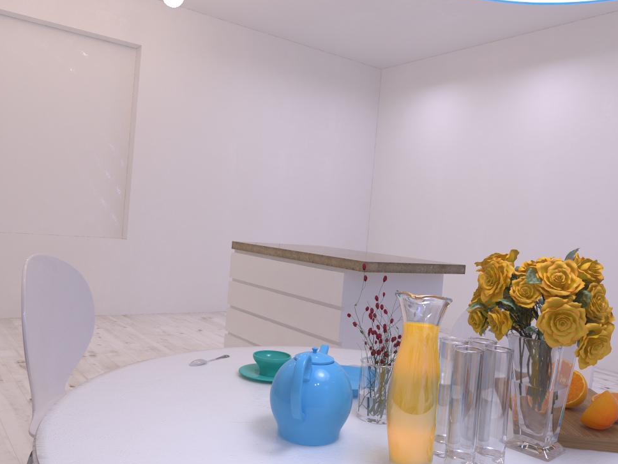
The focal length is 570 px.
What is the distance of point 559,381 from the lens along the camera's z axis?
0.92 meters

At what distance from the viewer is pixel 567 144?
4.93 metres

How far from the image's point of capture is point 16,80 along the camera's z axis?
187 inches

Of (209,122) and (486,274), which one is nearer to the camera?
(486,274)

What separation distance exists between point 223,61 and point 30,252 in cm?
256

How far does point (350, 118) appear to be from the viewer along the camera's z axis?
21.9 ft

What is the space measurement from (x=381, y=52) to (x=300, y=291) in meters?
4.28

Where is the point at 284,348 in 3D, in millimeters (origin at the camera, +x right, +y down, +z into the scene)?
(-68, 325, 1581)

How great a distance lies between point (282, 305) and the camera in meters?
2.84

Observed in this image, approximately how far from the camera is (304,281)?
2703mm

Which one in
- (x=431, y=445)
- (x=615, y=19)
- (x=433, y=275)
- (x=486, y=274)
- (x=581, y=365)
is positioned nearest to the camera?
(x=431, y=445)

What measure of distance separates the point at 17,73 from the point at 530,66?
4.53 metres

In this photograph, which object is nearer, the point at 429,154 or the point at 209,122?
the point at 209,122

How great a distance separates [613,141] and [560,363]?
14.2 feet

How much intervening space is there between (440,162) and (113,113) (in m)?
3.34

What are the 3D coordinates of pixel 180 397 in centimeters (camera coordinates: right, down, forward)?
(-25, 32, 109)

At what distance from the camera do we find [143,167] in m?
5.27

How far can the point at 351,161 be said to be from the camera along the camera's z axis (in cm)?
673

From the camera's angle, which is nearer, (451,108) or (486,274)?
(486,274)

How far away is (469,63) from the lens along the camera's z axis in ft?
19.1

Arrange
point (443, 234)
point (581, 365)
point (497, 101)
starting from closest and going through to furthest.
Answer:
point (581, 365) < point (497, 101) < point (443, 234)

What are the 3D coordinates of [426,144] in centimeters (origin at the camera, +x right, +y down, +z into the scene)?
(130, -97, 625)

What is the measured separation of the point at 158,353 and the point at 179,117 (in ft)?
8.09
